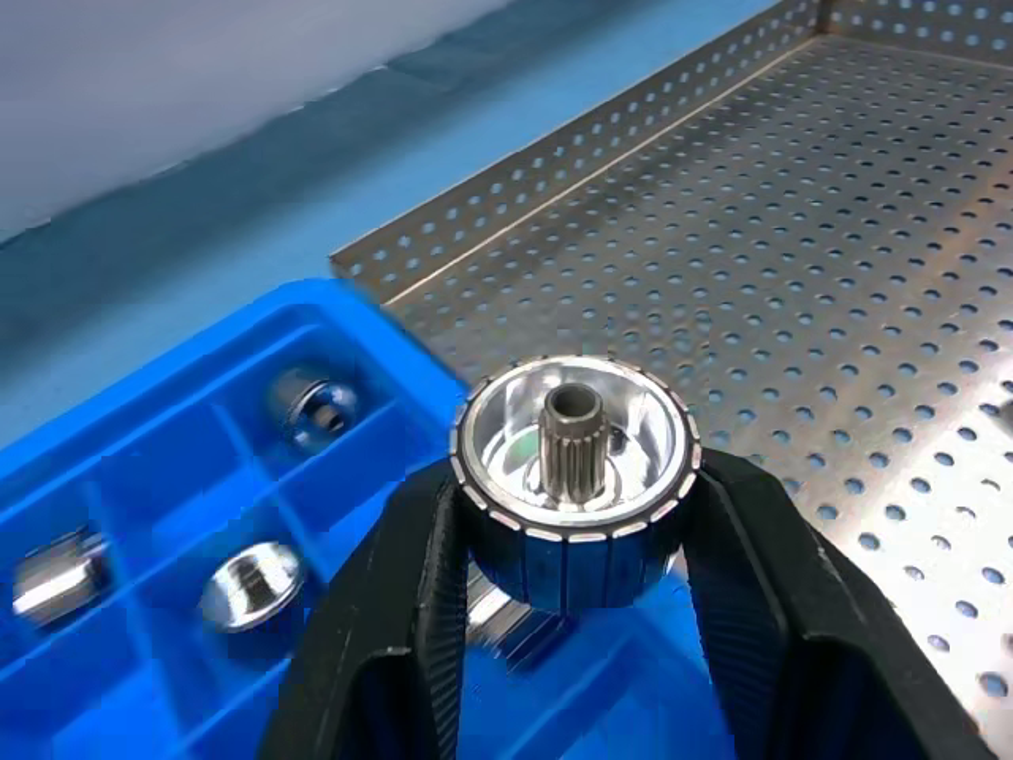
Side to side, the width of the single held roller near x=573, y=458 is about 3 cm.
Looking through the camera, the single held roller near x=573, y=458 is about 8 cm away.
